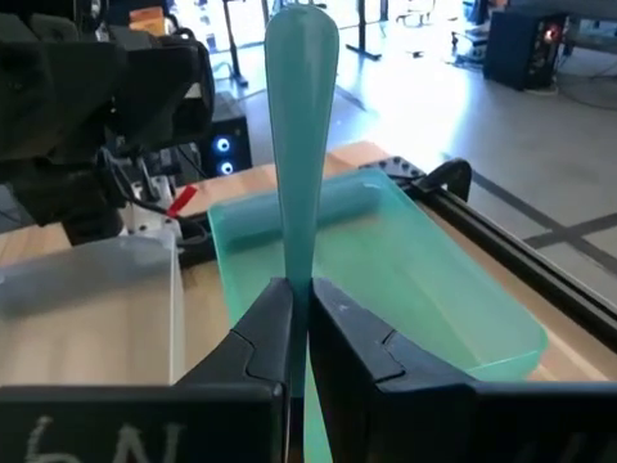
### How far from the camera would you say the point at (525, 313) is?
I'd say 28.3 centimeters.

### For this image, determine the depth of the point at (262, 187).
About 58.3 centimeters.

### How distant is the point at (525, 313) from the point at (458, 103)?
That's roughly 313.5 centimeters.

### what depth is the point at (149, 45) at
Roughly 20.9 centimeters.

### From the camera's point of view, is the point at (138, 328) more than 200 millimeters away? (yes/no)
Yes.

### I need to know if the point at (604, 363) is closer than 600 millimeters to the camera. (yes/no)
Yes.

